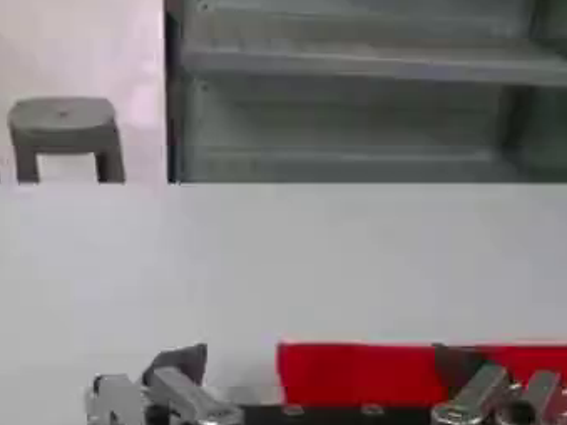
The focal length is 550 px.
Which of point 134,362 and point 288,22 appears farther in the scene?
point 288,22

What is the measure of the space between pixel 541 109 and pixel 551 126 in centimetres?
5.3

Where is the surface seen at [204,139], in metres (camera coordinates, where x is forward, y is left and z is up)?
(1.478, 0.209, 0.194)

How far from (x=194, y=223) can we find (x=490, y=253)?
0.191 m

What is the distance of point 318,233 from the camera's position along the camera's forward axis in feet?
1.171

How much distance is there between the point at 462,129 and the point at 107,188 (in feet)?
4.397

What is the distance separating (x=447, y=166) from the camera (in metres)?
1.578

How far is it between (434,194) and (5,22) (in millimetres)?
1497

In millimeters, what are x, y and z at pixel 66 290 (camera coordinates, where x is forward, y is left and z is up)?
(287, 113, -40)

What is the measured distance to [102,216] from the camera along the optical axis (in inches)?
13.98

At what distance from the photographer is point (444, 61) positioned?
3.756 feet

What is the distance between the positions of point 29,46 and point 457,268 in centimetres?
155.3

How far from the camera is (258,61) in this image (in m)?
1.071

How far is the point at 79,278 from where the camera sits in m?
0.296

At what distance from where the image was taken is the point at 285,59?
107.8 cm

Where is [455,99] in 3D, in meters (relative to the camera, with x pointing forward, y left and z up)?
(1.508, -0.472, 0.309)

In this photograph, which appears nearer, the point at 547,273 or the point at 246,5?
the point at 547,273

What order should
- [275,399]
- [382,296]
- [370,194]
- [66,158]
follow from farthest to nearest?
1. [66,158]
2. [370,194]
3. [382,296]
4. [275,399]

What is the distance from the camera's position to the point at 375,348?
0.258 m

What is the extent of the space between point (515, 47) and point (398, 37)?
296 mm

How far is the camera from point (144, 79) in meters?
1.615

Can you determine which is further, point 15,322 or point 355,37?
point 355,37

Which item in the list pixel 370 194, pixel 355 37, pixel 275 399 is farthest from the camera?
pixel 355 37
